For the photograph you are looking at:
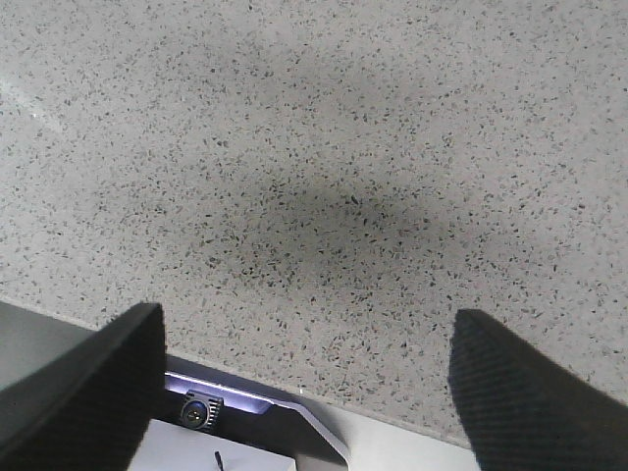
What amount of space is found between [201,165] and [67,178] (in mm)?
77

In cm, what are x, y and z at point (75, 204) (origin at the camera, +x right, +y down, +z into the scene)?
(-13.2, -1.1, 27.3)

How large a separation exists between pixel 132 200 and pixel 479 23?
0.226 meters

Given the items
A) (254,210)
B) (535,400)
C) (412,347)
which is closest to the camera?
(535,400)

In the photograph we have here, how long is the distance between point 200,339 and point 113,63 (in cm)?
17.6

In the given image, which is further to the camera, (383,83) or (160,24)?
(160,24)

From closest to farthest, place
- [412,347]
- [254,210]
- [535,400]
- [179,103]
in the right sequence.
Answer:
1. [535,400]
2. [412,347]
3. [254,210]
4. [179,103]

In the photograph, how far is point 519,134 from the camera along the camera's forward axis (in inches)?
10.55

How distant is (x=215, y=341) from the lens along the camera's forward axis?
248mm

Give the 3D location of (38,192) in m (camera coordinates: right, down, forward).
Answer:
(-0.154, -0.018, 0.276)

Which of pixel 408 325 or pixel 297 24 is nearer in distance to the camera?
pixel 408 325

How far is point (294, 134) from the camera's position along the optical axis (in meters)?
0.277

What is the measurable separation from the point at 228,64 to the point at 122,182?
0.308 ft

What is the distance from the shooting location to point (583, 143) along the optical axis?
0.264 meters

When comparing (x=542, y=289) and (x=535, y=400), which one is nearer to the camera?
(x=535, y=400)

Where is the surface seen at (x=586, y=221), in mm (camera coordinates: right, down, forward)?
(143, -2, 253)

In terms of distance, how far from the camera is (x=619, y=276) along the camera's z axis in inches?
9.62

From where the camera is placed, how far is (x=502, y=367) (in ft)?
0.301

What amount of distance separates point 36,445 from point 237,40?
272 mm

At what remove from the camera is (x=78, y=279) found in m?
0.262

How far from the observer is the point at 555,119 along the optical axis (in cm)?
26.9

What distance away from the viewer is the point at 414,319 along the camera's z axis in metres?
0.244
